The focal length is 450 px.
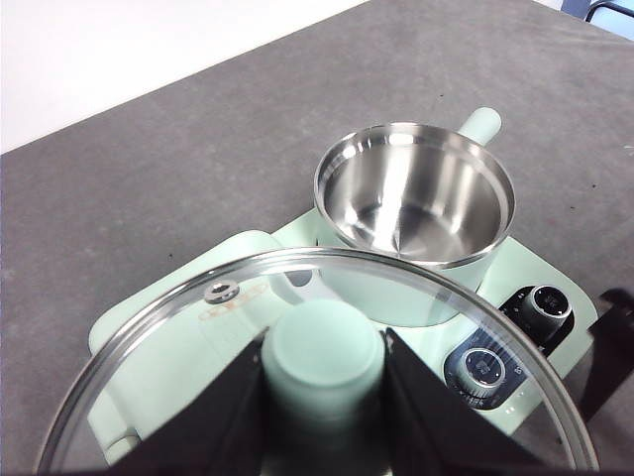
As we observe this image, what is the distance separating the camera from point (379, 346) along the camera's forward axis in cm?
10.6

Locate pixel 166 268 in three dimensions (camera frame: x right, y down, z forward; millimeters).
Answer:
(-166, 32, 474)

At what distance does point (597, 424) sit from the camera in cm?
37.8

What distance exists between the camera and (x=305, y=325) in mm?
111

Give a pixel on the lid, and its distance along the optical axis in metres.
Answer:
(199, 328), 0.165 metres

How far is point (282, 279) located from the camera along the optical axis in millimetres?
179

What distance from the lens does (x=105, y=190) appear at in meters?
0.541

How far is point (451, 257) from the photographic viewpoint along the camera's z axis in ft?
1.347

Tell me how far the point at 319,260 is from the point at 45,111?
1.867 ft

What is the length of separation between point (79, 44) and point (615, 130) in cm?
71.6

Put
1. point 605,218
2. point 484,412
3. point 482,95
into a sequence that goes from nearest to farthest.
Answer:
point 484,412 < point 605,218 < point 482,95

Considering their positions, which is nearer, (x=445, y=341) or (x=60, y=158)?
(x=445, y=341)

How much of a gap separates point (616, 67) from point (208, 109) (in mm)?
643

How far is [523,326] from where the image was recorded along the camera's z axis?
1.226 ft

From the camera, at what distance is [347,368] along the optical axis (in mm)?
101

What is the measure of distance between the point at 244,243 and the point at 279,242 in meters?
0.047

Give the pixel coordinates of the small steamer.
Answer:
(416, 212)

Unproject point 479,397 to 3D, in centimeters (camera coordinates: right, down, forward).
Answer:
(11.4, 11.6, 33.1)
